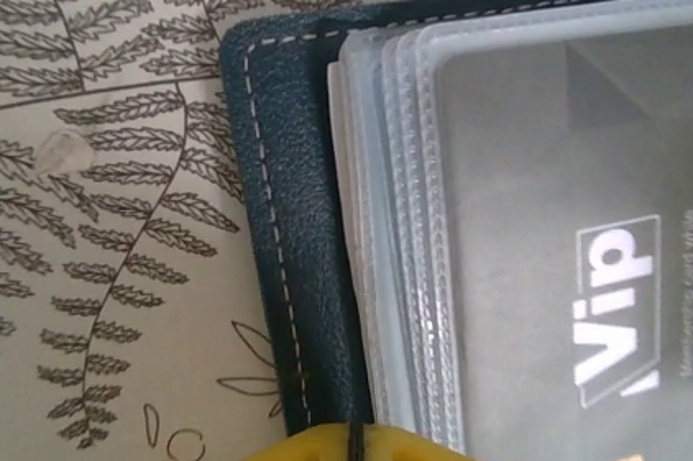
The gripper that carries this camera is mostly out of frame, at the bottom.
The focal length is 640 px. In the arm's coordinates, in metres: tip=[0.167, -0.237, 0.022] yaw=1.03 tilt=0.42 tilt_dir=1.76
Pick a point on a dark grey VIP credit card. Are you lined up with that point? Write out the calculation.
Dark grey VIP credit card: pixel (596, 153)
Going straight down, the gripper lands at: (332, 424)
Error right in the image ≈ 0.039 m
Error up in the image ≈ 0.043 m
Image right, in the arm's axes = (cos(yaw), sin(yaw)) = (cos(1.03), sin(1.03)) = (0.515, 0.857)
Image up, in the arm's axes = (-sin(yaw), cos(yaw)) = (-0.857, 0.515)
Move = error right · image right + error up · image up = 0.039 · (0.515, 0.857) + 0.043 · (-0.857, 0.515) = (-0.017, 0.056) m
Target = tip + move = (0.167, -0.237) + (-0.017, 0.056) = (0.150, -0.181) m
Distance to move = √((-0.017)² + 0.056²) = 0.059 m
Lined up (within 0.02 m)? 0.059 ≥ 0.02, so no
